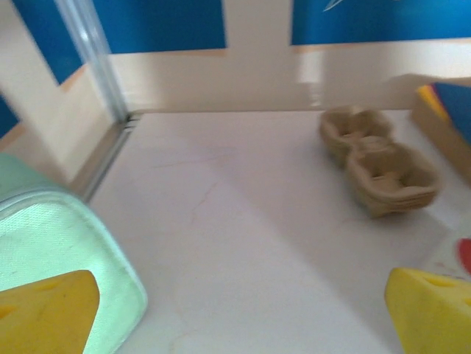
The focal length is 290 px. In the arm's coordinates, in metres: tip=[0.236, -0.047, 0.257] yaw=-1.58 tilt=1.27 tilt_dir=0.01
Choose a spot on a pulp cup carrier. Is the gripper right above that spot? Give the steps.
Pulp cup carrier: pixel (379, 158)
Where the gripper would land: below the picture
Offset right in the picture ≈ 0.192 m
Offset up in the picture ≈ 0.279 m
Picture right, in the arm's axes = (cos(yaw), sin(yaw)) = (cos(-1.58), sin(-1.58)) = (-0.009, -1.000)
Picture up, in the arm's axes = (-sin(yaw), cos(yaw)) = (1.000, -0.009)
Move = offset right * picture right + offset up * picture up = 0.192 * (-0.009, -1.000) + 0.279 * (1.000, -0.009) = (0.277, -0.195) m
Goal = tip + move = (0.236, -0.047) + (0.277, -0.195) = (0.513, -0.242) m
Length of the move = sqrt(0.277^2 + (-0.195)^2) = 0.339 m
Lined up (within 0.02 m)? 0.339 >= 0.02, so no
